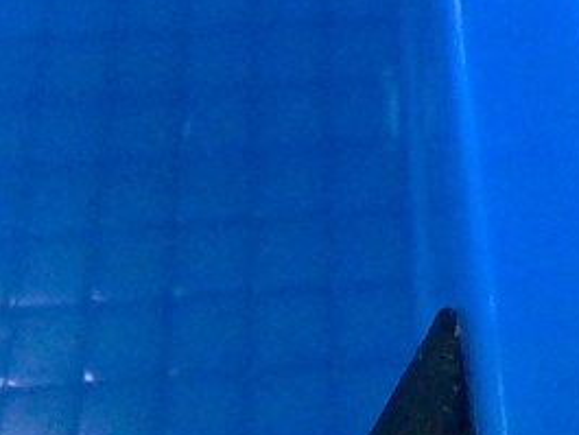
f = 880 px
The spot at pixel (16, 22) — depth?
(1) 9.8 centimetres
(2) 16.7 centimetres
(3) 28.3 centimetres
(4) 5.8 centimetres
3
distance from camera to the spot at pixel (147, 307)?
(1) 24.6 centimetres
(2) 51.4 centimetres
1
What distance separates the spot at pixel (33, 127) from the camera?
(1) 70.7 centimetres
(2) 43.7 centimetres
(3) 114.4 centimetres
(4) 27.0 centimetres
4
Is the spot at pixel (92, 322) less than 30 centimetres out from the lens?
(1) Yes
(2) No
1
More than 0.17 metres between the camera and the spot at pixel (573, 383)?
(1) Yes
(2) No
2
